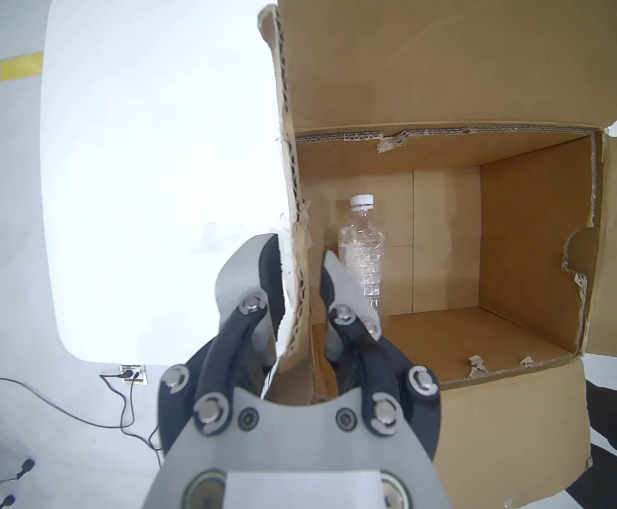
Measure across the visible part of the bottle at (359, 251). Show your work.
True size: about 6.3 cm
Edges: (338, 250), (383, 253)
Size in pixels = sqrt((383 - 338)^2 + (253 - 250)^2) = 45 px
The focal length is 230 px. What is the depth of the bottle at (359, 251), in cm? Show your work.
Depth = focal length * true size / size in pixels = 230 * 6.3 / 45 = 32.2 cm
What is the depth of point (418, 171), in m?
0.336
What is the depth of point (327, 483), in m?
0.051
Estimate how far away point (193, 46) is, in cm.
29.6
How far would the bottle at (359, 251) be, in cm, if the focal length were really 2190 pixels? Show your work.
Depth = focal length * true size / size in pixels = 2190 * 6.3 / 45 = 306.6 cm
